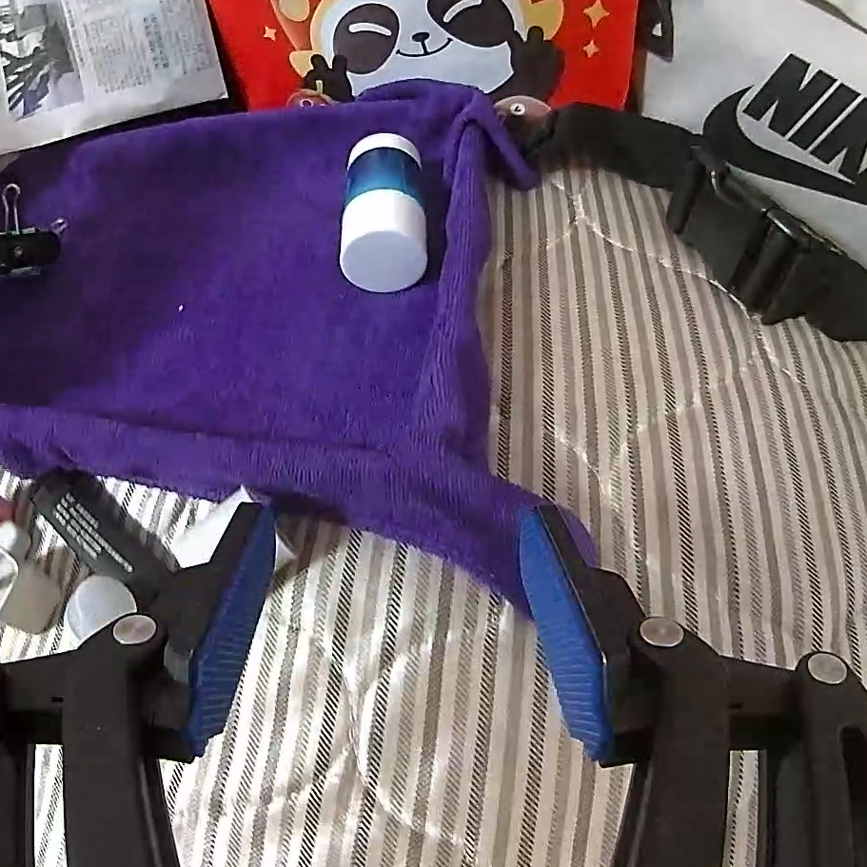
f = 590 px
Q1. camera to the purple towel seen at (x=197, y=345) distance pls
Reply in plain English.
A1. From the viewpoint of this photo, the purple towel seen at (x=197, y=345) is 24.8 centimetres away.

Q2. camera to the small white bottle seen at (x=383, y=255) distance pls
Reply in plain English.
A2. From the viewpoint of this photo, the small white bottle seen at (x=383, y=255) is 23.2 centimetres away.

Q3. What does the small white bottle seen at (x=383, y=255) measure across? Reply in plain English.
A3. The estimated width of the small white bottle seen at (x=383, y=255) is 3.3 centimetres.

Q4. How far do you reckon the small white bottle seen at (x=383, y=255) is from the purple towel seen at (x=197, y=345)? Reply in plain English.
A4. The straight-line distance between the small white bottle seen at (x=383, y=255) and the purple towel seen at (x=197, y=345) is 9.1 centimetres.

